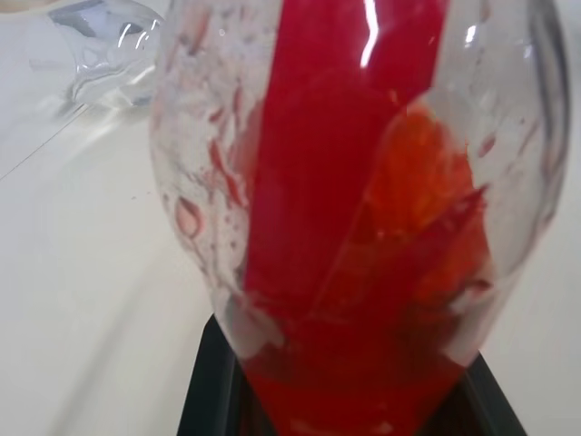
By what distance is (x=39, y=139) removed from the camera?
25.3 cm

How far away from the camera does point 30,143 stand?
0.828 feet

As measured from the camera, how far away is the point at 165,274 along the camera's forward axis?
162 millimetres

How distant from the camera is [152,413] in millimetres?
124

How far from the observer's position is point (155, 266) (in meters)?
0.166

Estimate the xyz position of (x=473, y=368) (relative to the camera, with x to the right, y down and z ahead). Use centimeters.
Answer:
(3.4, 2.8, 6.7)

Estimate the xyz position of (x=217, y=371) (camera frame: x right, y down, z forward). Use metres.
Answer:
(-0.013, 0.027, 0.064)

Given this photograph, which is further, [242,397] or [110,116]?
[110,116]

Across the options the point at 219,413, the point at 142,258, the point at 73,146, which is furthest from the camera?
the point at 73,146

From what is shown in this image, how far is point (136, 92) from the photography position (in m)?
0.255

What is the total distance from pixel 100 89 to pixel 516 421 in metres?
0.295

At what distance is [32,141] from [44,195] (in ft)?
0.226

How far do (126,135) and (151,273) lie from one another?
0.127 metres

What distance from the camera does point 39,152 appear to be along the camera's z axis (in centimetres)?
24.4

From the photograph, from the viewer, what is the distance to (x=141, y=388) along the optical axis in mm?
130

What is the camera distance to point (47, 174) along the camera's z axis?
226mm

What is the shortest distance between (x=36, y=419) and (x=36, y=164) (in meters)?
0.172

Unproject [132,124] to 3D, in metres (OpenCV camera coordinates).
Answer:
(-0.113, -0.068, 0.254)

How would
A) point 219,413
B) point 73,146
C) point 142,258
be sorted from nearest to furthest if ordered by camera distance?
1. point 219,413
2. point 142,258
3. point 73,146

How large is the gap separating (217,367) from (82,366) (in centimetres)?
10.4

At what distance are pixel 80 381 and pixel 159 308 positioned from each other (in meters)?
0.038

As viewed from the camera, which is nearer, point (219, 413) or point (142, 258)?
point (219, 413)
